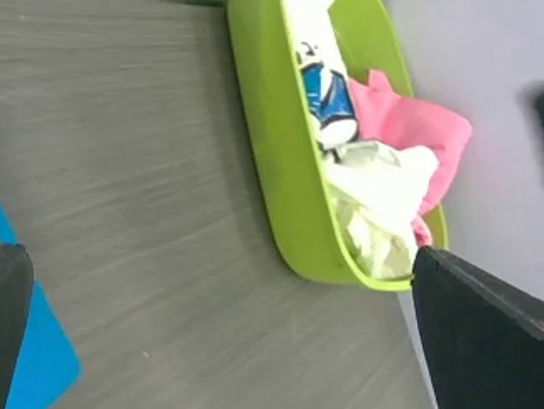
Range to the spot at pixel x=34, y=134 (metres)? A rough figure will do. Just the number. 0.42
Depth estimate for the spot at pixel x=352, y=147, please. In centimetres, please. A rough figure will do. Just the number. 63
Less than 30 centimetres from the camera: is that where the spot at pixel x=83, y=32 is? no
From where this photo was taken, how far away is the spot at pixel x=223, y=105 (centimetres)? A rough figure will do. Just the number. 61
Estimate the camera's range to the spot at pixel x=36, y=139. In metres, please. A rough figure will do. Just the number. 0.42
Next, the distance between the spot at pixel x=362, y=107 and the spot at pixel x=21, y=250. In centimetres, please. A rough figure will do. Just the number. 66
